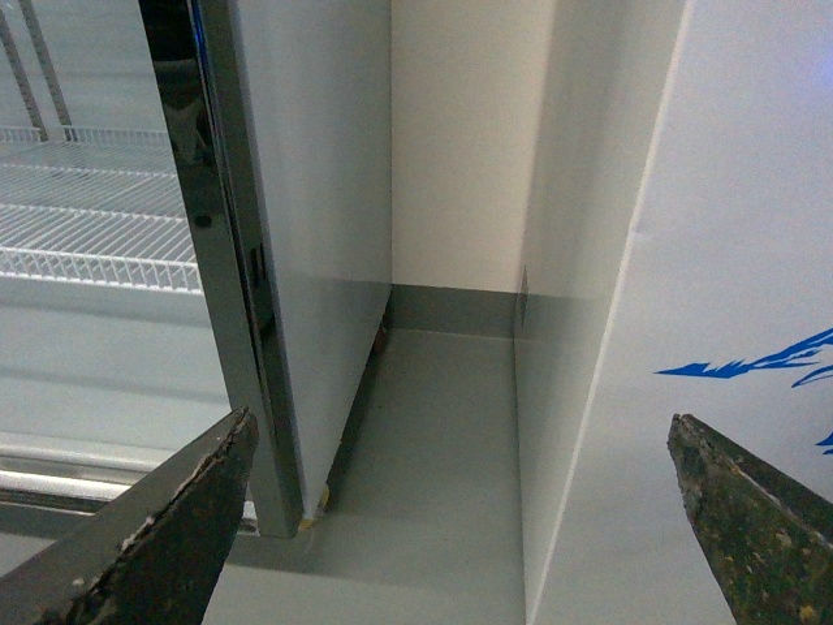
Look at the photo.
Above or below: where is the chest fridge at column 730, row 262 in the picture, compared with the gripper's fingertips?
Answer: above
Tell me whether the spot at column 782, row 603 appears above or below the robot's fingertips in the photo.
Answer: below
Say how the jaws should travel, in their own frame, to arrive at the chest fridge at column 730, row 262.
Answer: 16.3 centimeters to the right, 4.4 centimeters down, 18.1 centimeters forward
